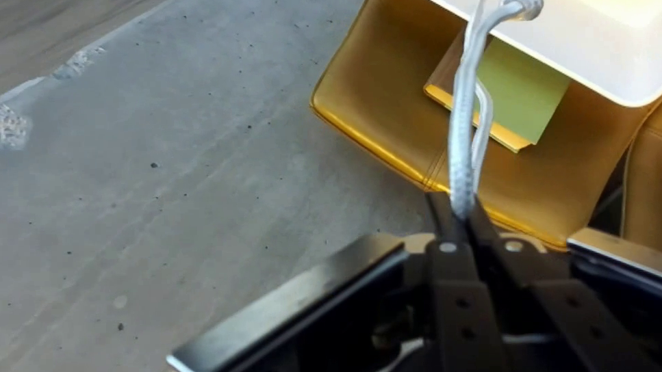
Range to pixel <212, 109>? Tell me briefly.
Close to 70.1 centimeters.

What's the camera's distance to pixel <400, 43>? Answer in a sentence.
I'd say 64.7 centimeters.

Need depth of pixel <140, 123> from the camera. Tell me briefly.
64.6 centimeters.

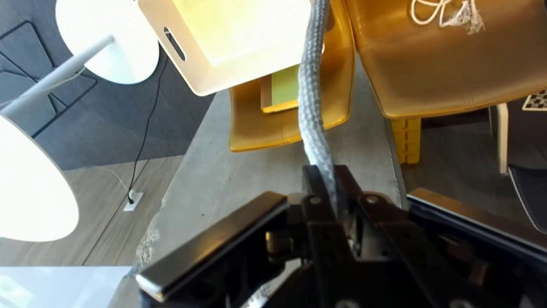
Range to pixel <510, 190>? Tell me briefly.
Close to 132.8 centimeters.

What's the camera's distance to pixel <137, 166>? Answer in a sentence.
I'd say 237.8 centimeters.

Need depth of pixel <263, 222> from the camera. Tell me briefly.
11.3 centimeters.

